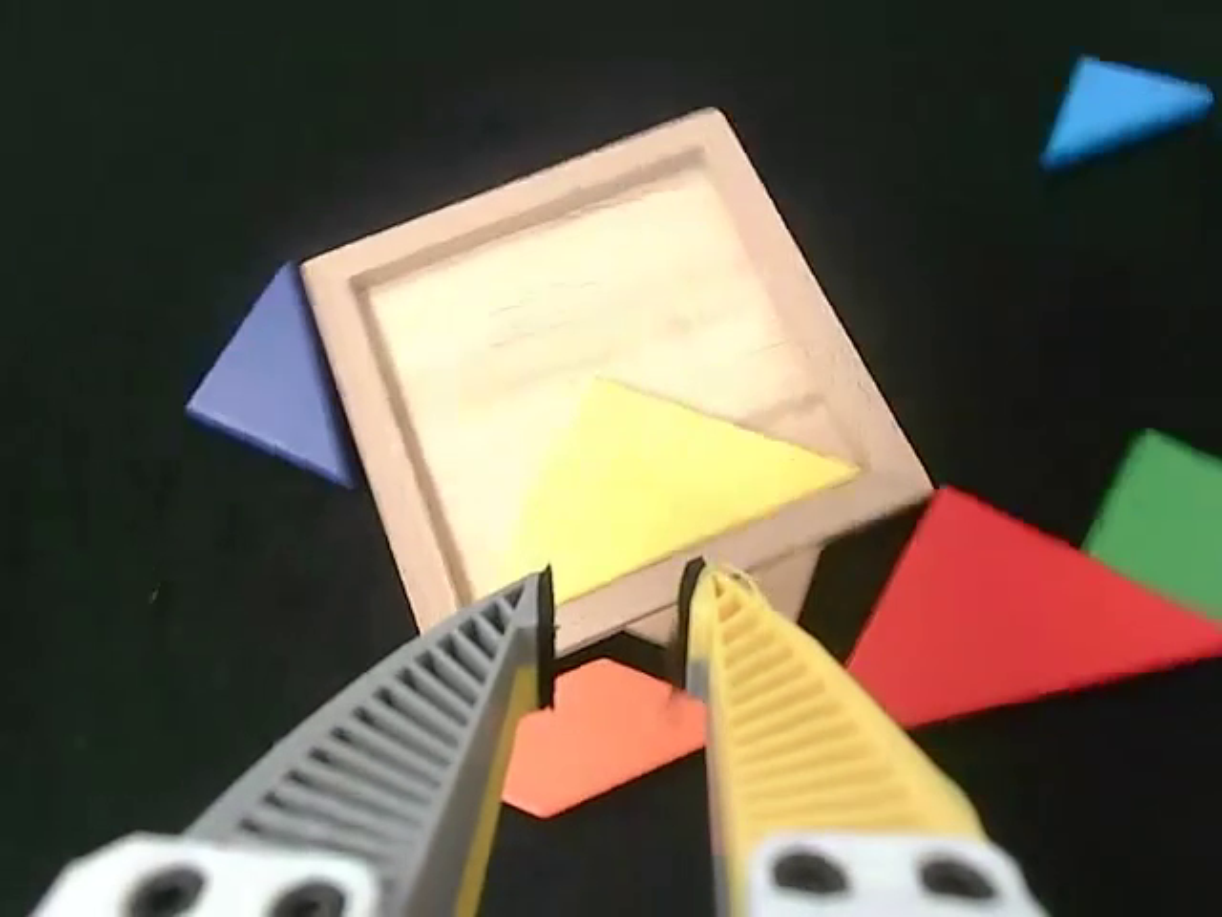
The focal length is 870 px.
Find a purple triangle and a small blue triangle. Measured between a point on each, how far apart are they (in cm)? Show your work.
Purple triangle: pixel (273, 379), depth ≈ 22.0 cm
Small blue triangle: pixel (1125, 100), depth ≈ 22.9 cm
Offset in the image plane ≈ 23.3 cm
Depth offset = 22.9 − 22.0 = 0.9 cm
Distance = √(offset in the image plane² + depth offset²) = √(23.3² + 0.9²) = 23.3 cm
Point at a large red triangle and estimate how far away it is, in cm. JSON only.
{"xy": [1011, 614], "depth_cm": 19.0}
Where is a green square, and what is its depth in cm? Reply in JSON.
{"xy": [1165, 522], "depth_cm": 19.4}
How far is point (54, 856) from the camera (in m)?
0.192
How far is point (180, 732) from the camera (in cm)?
19.9
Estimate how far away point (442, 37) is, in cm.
26.3
